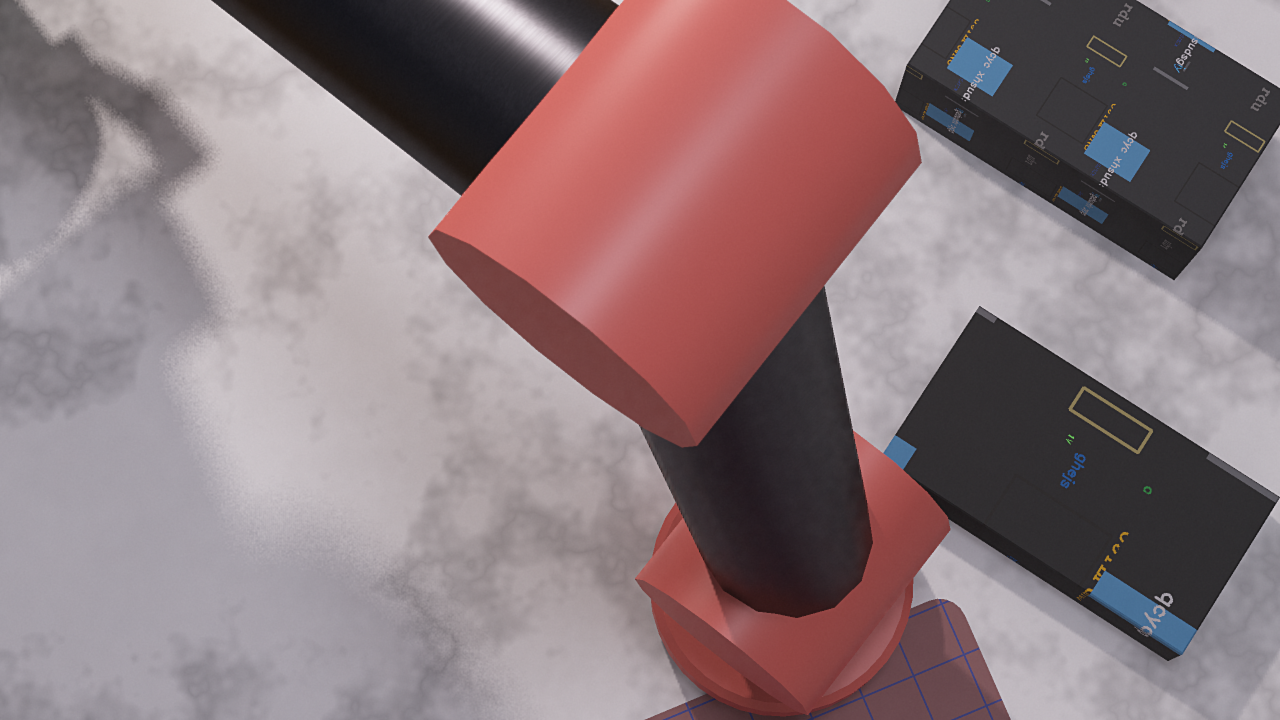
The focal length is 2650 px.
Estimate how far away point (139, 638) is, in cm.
128.4
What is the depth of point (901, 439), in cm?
126.5
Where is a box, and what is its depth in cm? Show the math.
Pixel: (1079, 484)
Edges: (925, 388), (1227, 581)
Size in pixels = √((1227 − 925)² + (581 − 388)²) = 358 px
Actual size ≈ 16.8 cm
Distance = focal length × actual size / size in pixels = 2650 × 16.8 / 358 = 124.4 cm
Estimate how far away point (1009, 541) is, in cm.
125.6
